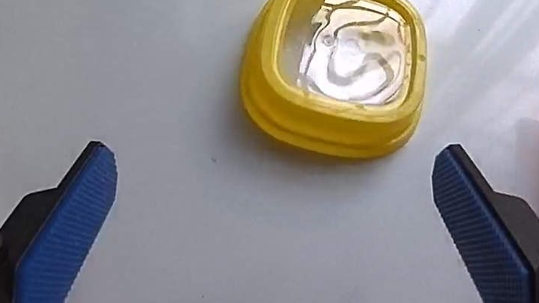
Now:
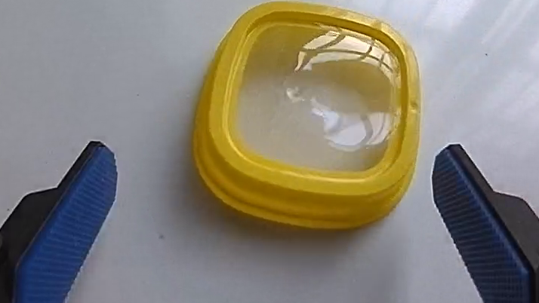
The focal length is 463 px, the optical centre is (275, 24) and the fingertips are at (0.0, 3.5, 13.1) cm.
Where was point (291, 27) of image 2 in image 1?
out of view
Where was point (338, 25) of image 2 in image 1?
out of view
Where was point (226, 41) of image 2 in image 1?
[272, 2]
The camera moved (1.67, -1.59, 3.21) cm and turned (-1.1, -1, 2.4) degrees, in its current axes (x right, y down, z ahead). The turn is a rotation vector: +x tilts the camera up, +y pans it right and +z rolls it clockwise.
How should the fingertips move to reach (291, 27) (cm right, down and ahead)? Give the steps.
Same point in image 1: out of view, so can't triangulate
Estimated depth ≈ 14.9 cm
Right of the camera = (x − centre x) × depth / focal length = (291 − 275) × 14.9 / 463 = 0.5 cm
Down from the camera = (y − centre y) × depth / focal length = (27 − 24) × 14.9 / 463 = 0.1 cm
From the fingertips = (right, down, depth) − fingertips = (0.5, 0.1, 14.9) − (0.0, 3.5, 13.1) = (0.5, -3.4, 1.8) cm
If I closed now, would that point be between the fingertips? no
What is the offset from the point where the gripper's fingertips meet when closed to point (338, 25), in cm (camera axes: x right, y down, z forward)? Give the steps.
Same point in image 1: out of view, so can't triangulate
Estimated depth ≈ 14.7 cm
Right of the camera = (x − centre x) × depth / focal length = (338 − 275) × 14.7 / 463 = 2.0 cm
Down from the camera = (y − centre y) × depth / focal length = (25 − 24) × 14.7 / 463 = 0.0 cm
From the fingertips = (right, down, depth) − fingertips = (2.0, 0.0, 14.7) − (0.0, 3.5, 13.1) = (2.0, -3.5, 1.6) cm
If I closed now, would that point be between the fingertips? no
